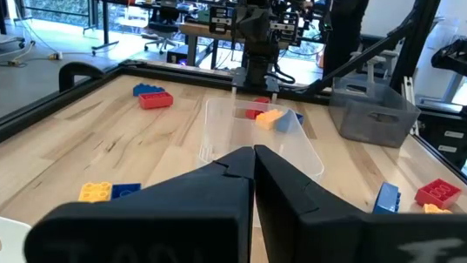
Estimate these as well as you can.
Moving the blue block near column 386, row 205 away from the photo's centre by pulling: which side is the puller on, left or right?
right
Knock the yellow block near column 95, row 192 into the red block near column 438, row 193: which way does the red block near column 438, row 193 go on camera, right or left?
right
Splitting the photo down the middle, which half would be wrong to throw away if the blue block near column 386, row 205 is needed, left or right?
right
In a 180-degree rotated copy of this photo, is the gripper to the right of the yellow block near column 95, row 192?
no
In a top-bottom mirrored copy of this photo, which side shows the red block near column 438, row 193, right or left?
right
